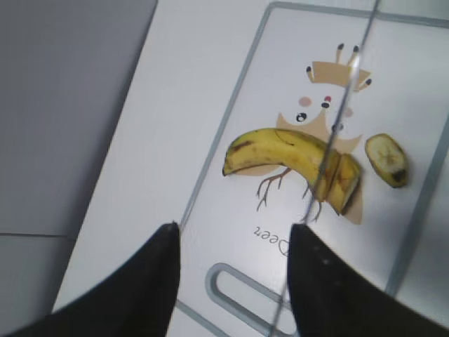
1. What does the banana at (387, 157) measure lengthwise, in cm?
5.3 centimeters
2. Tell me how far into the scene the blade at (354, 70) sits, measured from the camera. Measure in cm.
35.9 centimeters
